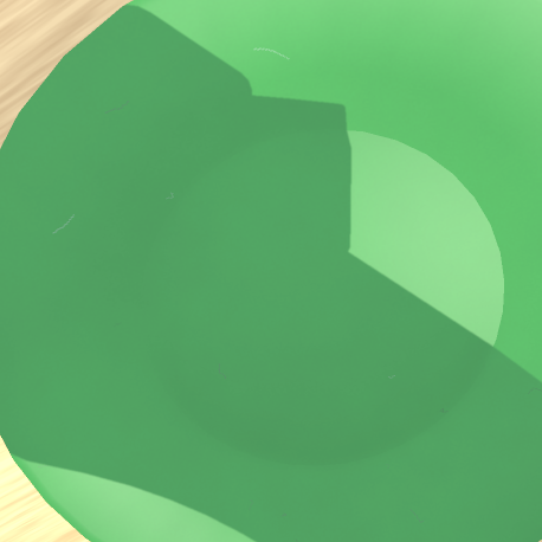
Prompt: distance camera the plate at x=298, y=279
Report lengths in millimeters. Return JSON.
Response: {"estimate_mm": 166}

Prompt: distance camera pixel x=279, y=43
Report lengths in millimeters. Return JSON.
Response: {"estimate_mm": 135}

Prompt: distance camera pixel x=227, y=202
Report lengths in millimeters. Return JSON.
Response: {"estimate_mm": 157}

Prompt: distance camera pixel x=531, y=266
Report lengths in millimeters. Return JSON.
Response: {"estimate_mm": 165}

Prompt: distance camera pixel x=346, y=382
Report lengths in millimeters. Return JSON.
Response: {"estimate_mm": 177}

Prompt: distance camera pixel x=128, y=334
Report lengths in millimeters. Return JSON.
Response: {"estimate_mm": 167}

